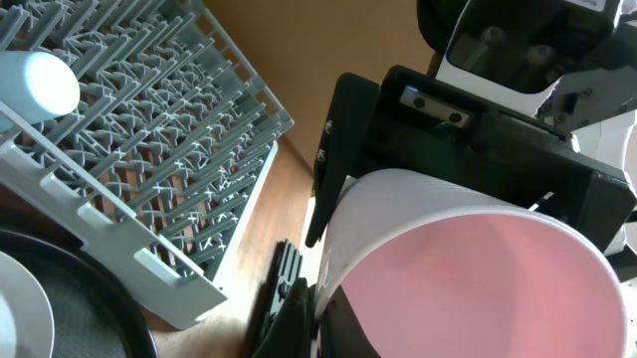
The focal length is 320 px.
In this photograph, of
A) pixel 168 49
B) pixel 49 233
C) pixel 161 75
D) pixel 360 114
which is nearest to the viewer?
pixel 360 114

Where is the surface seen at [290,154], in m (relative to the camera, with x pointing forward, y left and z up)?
(0.901, 0.081, 0.070)

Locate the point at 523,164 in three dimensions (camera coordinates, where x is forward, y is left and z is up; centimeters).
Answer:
(15.3, -9.7, 0.7)

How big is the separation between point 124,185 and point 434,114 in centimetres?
40.1

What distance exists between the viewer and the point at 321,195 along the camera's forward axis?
136 millimetres

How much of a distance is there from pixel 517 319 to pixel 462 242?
0.033m

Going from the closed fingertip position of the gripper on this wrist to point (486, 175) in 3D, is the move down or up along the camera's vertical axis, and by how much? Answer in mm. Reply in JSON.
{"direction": "up", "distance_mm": 36}

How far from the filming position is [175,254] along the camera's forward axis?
34.2cm

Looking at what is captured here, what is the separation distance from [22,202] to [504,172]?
0.431 meters

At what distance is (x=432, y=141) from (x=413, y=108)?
0.020 m

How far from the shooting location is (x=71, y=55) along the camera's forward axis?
0.429 m

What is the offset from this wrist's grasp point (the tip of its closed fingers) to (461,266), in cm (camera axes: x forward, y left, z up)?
(3.0, -5.6, 0.0)

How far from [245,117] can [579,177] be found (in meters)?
0.613

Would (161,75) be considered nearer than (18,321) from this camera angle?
No

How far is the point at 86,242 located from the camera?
1.101 feet

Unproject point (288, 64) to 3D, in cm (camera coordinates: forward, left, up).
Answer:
(74.6, 7.2, 26.8)

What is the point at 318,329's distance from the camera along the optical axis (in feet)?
0.248

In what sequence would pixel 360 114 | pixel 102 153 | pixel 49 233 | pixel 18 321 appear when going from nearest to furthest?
pixel 360 114
pixel 18 321
pixel 49 233
pixel 102 153

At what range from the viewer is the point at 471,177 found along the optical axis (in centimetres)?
16.6

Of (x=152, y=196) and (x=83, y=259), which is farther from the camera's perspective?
(x=152, y=196)

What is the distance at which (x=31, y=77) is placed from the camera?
0.923ft

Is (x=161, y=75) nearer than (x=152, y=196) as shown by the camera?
No

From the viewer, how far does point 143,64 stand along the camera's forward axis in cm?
53.6

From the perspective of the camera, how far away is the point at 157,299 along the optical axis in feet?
1.245

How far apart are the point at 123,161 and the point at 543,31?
0.473 meters

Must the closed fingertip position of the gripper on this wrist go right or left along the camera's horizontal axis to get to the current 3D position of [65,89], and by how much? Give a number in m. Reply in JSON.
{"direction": "left", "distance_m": 0.245}

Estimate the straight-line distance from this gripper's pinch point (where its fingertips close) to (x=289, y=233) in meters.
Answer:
0.642
